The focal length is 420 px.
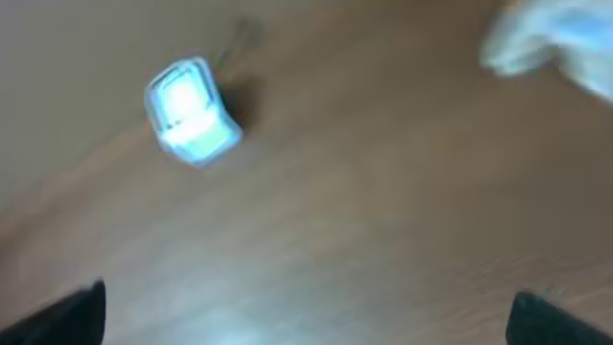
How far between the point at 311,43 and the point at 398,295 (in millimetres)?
368

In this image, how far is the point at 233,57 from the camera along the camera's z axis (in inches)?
26.64

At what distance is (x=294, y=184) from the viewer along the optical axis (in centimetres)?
51.9

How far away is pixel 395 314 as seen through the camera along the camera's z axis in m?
0.40

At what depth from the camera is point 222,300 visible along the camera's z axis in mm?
509

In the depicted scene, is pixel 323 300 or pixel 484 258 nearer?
pixel 484 258

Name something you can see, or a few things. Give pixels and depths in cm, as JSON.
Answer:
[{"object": "white scanner", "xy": [191, 112], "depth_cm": 58.0}, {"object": "pale bag", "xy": [603, 16], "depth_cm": 36.4}]

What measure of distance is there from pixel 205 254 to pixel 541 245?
1.260ft

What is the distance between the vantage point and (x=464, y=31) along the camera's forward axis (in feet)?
1.57

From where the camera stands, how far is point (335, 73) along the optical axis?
55.4cm

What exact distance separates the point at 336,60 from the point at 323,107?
0.234ft

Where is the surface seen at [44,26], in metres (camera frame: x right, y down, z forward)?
(-0.375, -0.209, 0.590)

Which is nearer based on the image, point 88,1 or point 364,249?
point 364,249

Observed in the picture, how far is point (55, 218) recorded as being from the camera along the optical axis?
76.9 cm

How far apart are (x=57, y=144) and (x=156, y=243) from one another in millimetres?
340

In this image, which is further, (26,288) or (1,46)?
(26,288)

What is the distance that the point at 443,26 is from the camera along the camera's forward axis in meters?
0.49

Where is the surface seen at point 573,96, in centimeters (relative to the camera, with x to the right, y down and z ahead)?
(25.1, -7.1, 39.0)
